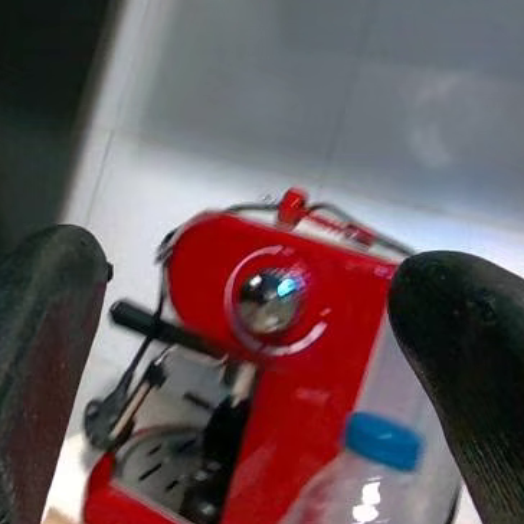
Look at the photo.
Query: To group a napkin with the blue cap near (375, 438), which side of the photo, right or left, should it be placed on? Return JSON.
Result: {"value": "right"}
Query: Stitching this image onto the right end of a panorama, would the bottle near (356, 517) sit nearer the stitch line than the far edge? Return JSON.
Result: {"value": "no"}
Query: Does a band rising from the image's bottom edge touch the blue cap near (375, 438) before it touches the bottle near (356, 517)? Return JSON.
Result: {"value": "no"}
Query: Which way should the camera pan to push the blue cap near (375, 438) further from the centre of the view, right or left? Return JSON.
Result: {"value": "left"}
